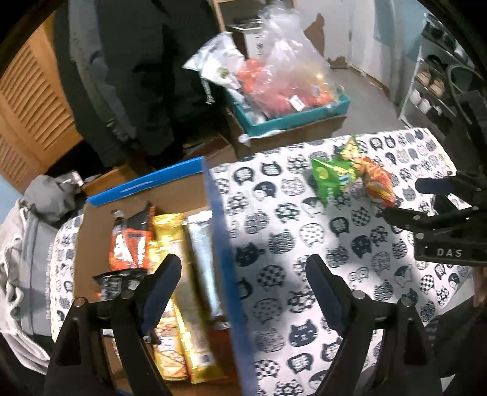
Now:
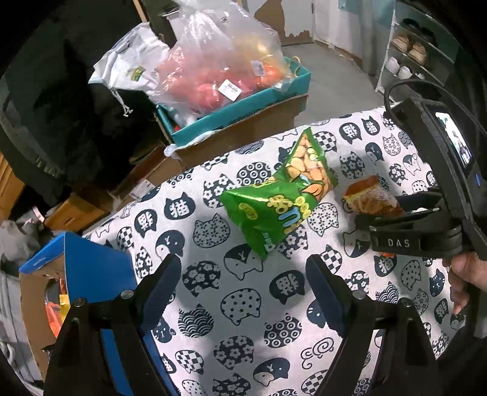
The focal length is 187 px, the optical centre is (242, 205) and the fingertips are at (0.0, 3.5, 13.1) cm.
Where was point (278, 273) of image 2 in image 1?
[334, 217]
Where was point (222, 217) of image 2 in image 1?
[300, 179]
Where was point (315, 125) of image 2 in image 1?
[355, 136]
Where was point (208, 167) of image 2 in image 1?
[291, 149]
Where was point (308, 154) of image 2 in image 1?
[353, 149]
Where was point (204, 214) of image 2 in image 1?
[287, 176]
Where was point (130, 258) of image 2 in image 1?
[222, 201]
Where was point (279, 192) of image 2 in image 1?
[338, 165]
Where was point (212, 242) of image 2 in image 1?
[293, 193]
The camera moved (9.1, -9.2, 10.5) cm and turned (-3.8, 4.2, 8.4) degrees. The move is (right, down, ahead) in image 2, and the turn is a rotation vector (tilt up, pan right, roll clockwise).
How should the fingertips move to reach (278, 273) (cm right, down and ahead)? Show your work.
Match in image 1: (334, 217)
Lens distortion: small
Corrected for the turn = (334, 217) rotated by (3.8, -4.2, -8.4) degrees = (317, 192)
Parallax in y = 192 − 273 = -81 px
Pixels from centre = 192 − 205 = -13 px
Depth = (focal length × move down − pixels from centre × move ahead) / parallax = (187 × (-9.2) − (-13) × 10.5) / (-81) = (-1720.4 − (-136.5)) / (-81) = -1583.9 / (-81) = 19.6 cm
Right of the camera ≈ 4.0 cm
Down from the camera ≈ 7.6 cm
Offset = (right, down, depth) − fingertips = (4.0, 7.6, 19.6) − (0.0, 3.5, 13.1) = (4.0, 4.1, 6.5) cm
Between the fingers? no
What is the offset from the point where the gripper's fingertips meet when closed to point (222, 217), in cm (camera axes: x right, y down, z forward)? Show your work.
Match in image 1: (300, 179)
Lens distortion: small
Corrected for the turn = (300, 179) rotated by (3.8, -4.2, -8.4) degrees = (281, 160)
Parallax in x = 281 − 222 = 59 px
Pixels from centre = 281 − 242 = 39 px
Depth = (focal length × move right − pixels from centre × move ahead) / parallax = (187 × 9.1 − 39 × 10.5) / 59 = (1701.7 − 409.5) / 59 = 1292.2 / 59 = 21.9 cm
Right of the camera = (x − centre x) × depth / focal length = (222 − 242) × 21.9 / 187 = -2.3 cm
Down from the camera = (y − centre y) × depth / focal length = (217 − 205) × 21.9 / 187 = 1.4 cm
Offset = (right, down, depth) − fingertips = (-2.3, 1.4, 21.9) − (0.0, 3.5, 13.1) = (-2.3, -2.1, 8.8) cm
Between the fingers? no
